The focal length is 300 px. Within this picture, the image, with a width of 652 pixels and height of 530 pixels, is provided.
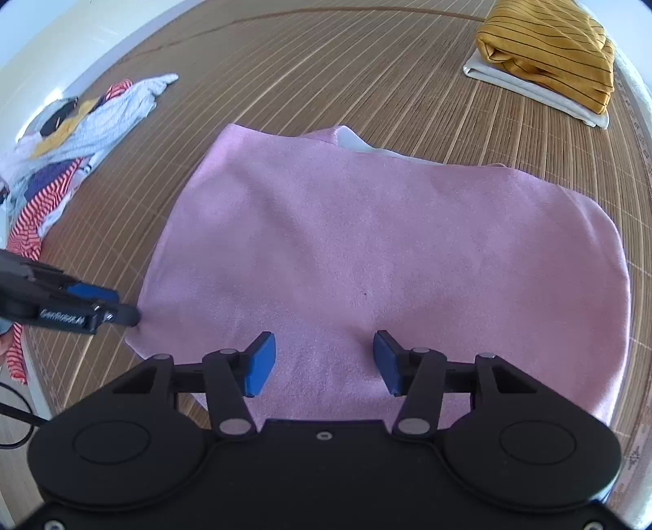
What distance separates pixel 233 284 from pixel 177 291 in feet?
0.18

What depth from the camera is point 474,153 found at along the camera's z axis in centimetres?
22.0

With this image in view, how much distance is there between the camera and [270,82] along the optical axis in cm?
35.8

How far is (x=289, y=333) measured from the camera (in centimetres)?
19.1

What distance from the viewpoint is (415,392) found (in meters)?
0.07

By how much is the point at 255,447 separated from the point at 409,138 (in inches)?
10.16

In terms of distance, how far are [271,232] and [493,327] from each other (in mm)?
170

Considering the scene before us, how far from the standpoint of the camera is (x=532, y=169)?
0.655 ft

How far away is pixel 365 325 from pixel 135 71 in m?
1.06

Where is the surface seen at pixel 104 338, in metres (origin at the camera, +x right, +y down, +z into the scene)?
(-0.221, 0.077, 0.245)

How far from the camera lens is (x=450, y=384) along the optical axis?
85 millimetres

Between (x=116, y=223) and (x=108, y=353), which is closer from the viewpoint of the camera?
(x=108, y=353)

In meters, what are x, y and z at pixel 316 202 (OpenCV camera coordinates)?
(-0.004, -0.046, 0.227)

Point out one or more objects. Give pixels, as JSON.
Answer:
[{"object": "folded mustard striped garment", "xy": [550, 45]}]

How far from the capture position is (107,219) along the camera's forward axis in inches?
12.62

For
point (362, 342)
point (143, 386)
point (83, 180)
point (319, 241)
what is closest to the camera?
point (143, 386)

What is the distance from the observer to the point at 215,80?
0.42 metres

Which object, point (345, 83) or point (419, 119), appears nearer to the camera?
point (419, 119)
